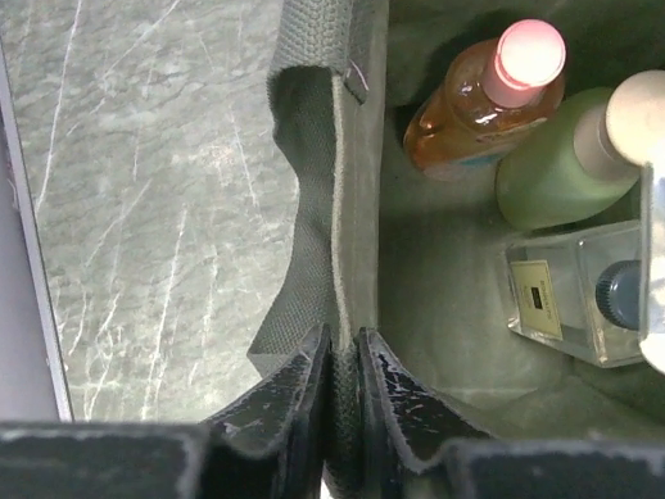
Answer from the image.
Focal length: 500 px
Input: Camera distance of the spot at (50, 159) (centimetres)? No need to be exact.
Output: Around 44 centimetres.
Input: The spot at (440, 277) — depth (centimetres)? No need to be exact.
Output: Around 42 centimetres.
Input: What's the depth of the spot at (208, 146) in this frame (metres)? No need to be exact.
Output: Around 0.44 metres.
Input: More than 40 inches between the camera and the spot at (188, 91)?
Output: Nope.
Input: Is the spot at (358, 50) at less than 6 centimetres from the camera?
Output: Nope.
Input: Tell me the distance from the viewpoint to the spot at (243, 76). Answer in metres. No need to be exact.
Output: Around 0.44 metres.
